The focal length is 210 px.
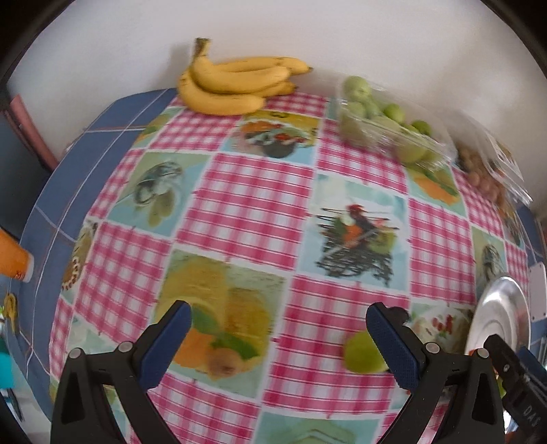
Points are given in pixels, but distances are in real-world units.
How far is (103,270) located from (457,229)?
0.45 meters

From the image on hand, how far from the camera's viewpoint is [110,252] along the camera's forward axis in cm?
18.6

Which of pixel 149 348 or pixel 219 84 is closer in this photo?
pixel 149 348

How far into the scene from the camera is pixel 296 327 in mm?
167

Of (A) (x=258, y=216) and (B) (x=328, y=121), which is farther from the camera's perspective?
(B) (x=328, y=121)

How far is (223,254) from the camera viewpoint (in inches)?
7.49

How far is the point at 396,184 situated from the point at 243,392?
0.28m

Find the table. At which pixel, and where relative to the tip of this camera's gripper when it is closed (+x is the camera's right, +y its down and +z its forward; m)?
[253,202], offset (-0.024, -0.074, 0.082)

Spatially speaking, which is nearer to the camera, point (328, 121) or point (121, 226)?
point (121, 226)

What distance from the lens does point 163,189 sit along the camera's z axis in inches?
8.61

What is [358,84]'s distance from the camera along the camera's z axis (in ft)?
0.73

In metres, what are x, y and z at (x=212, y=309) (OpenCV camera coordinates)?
(-0.057, 0.060, 0.171)

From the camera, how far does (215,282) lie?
7.08 inches

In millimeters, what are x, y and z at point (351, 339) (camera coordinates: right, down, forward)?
(58, 78, 145)

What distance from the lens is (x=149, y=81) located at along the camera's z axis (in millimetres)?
318

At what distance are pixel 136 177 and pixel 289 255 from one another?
0.23 meters

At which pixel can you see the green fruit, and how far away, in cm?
(362, 352), 13.1 cm

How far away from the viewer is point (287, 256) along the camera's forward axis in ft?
0.63

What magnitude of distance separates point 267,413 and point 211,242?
16.7cm
